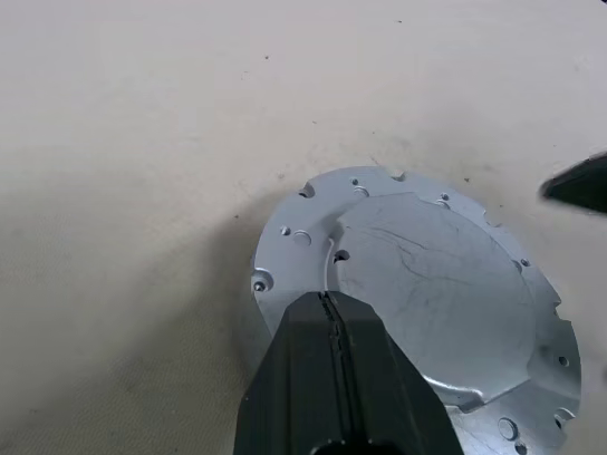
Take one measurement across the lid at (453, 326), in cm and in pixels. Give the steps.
Physical span: about 9.2 cm
Edges: (283, 201), (574, 416)
Span in the image = sqrt((574 - 283)^2 + (416 - 201)^2) = 362 px
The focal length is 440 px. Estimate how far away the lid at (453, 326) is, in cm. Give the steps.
Distance = focal length * physical span / span in the image = 440 * 9.2 / 362 = 11.2 cm
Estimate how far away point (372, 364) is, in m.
0.065
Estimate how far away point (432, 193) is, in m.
0.137
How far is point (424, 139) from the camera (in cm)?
20.3
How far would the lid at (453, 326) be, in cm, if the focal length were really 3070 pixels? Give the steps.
Distance = focal length * physical span / span in the image = 3070 * 9.2 / 362 = 78.0 cm
